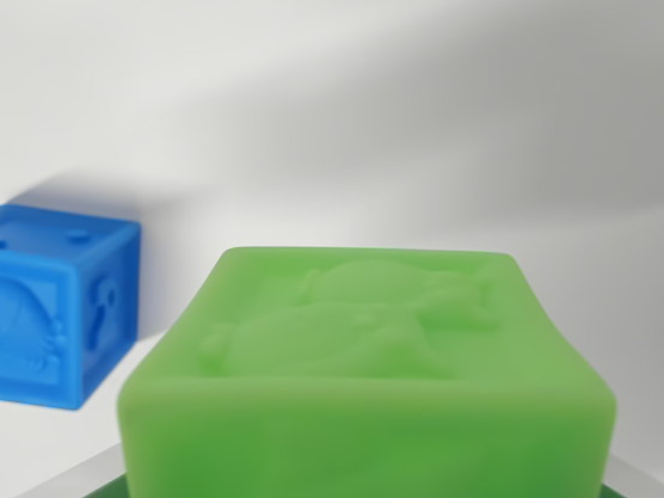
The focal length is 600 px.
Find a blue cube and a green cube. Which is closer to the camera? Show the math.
Blue cube: pixel (60, 271), depth ≈ 19.4 cm
Green cube: pixel (333, 391), depth ≈ 6.9 cm
Comparison: 6.9 < 19.4
Closer: green cube
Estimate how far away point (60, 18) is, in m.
0.219
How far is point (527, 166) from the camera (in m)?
0.233
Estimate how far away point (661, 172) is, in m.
0.233
